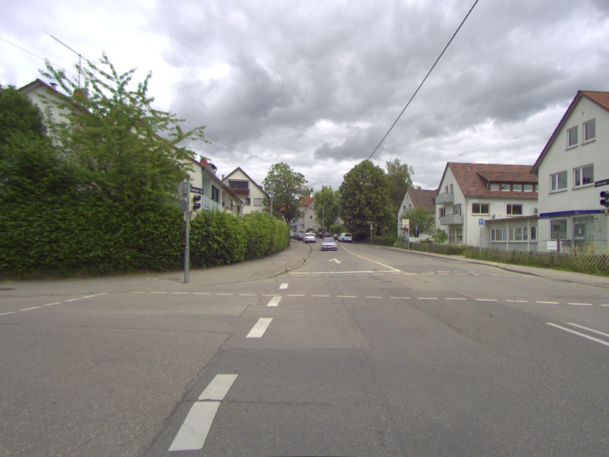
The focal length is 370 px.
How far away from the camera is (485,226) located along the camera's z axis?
43.5 m

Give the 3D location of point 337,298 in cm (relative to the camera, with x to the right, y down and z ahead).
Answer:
(83, 171, 951)

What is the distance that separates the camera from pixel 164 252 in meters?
16.5

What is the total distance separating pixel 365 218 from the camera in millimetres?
70952

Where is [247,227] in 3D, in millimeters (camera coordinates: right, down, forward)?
(-3280, -51, 21712)

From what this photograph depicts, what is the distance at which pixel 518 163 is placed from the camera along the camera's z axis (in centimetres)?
4793

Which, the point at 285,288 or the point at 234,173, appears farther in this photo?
the point at 234,173

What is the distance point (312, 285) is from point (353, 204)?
61534 millimetres

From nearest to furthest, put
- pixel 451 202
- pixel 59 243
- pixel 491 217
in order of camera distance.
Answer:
pixel 59 243 < pixel 491 217 < pixel 451 202

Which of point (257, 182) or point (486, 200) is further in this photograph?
point (257, 182)

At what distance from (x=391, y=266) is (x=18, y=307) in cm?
1430

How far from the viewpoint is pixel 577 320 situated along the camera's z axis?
22.8 feet

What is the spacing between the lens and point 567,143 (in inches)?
999

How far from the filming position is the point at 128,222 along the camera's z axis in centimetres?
1501

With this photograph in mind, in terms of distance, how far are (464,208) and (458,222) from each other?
6.11 ft

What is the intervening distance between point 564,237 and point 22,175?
1172 inches

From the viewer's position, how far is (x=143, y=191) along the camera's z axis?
15.6m

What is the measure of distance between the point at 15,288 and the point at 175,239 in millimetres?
5890

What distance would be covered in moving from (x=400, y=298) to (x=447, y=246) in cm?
2537

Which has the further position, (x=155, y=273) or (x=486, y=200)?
(x=486, y=200)

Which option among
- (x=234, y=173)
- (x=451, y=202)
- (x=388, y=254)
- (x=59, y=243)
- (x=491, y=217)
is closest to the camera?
(x=59, y=243)

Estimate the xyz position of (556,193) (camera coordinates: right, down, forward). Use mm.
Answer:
(17924, -2403, 26193)

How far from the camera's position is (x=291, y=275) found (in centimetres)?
1507
